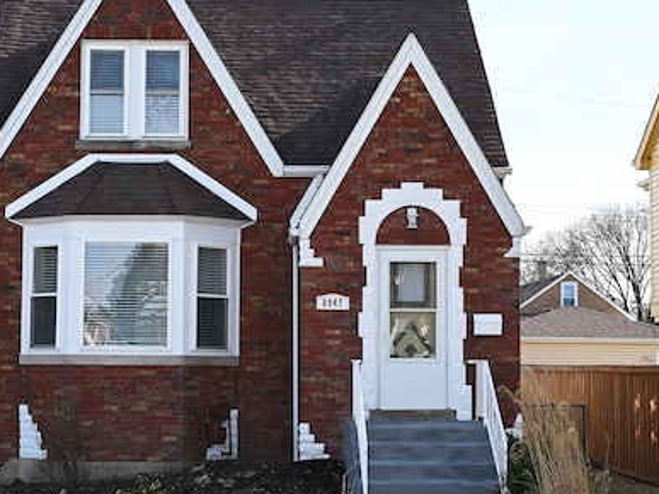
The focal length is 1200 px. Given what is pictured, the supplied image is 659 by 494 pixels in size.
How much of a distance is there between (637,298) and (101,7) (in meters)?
59.0

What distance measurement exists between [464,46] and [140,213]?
6488 millimetres

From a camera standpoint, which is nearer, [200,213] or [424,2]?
[200,213]

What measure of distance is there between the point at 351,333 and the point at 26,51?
23.0 ft

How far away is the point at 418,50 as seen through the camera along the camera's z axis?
15.9 meters

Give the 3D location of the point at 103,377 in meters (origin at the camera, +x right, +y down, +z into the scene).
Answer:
(-3.02, 1.74, 15.85)

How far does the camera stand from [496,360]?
15.9 metres

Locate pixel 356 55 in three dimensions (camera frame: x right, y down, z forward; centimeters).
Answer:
(43, -303, 1910)

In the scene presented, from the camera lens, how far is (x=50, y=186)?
1669cm

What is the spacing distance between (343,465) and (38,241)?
17.0 feet

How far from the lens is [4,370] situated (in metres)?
16.4

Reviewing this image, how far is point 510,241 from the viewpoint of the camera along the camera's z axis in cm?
1605

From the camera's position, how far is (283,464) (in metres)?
15.7

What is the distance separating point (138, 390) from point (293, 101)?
523cm

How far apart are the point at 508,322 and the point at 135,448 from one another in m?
5.19

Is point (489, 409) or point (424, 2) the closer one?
point (489, 409)

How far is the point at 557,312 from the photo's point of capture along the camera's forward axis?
45089mm

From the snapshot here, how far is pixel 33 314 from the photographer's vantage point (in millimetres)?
16387

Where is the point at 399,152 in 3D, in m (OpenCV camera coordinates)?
(0.92, -1.25, 15.97)

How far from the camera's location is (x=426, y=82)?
52.7ft

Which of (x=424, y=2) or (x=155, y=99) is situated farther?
(x=424, y=2)
